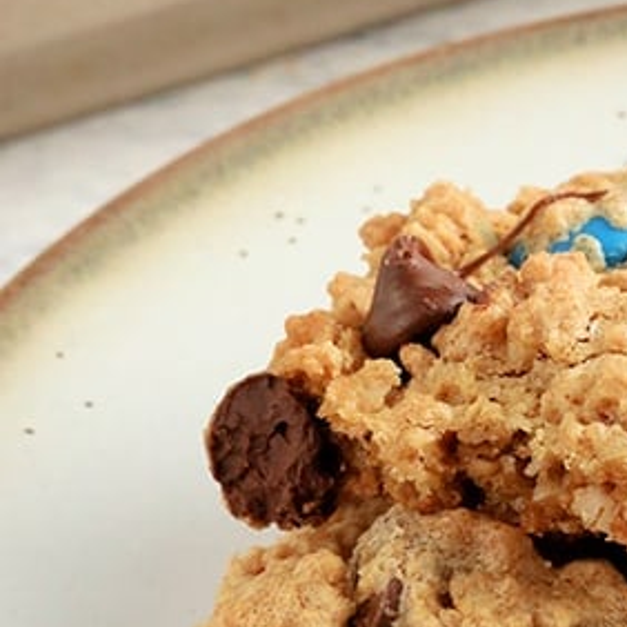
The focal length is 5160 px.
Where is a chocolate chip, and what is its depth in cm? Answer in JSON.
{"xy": [272, 452], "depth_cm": 37.1}
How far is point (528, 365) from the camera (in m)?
0.372
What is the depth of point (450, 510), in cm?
37.2
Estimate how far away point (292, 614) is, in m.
0.366
